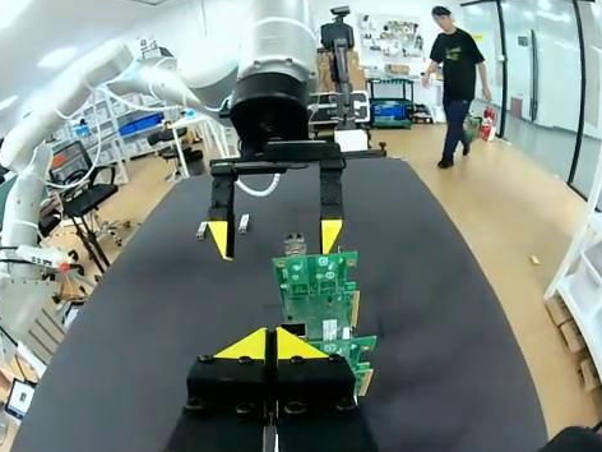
Depth reading at the point at column 152, row 367 in inches?
~10.7 inches
Length of the straight line joining the point at column 457, row 281 and the point at column 156, row 127 in inches?
~183.2 inches
What depth would a depth sensor at the camera report for the point at column 209, row 109 in inches?
~15.3 inches
Work out how far the point at column 132, row 241 is from the camera's viewpoint. Use inches.
~20.5 inches
How far back from the lens is the point at column 260, row 363 in inches?
~3.1 inches
Need depth of the point at column 457, row 281 from the camera. Use inches.
~13.3 inches
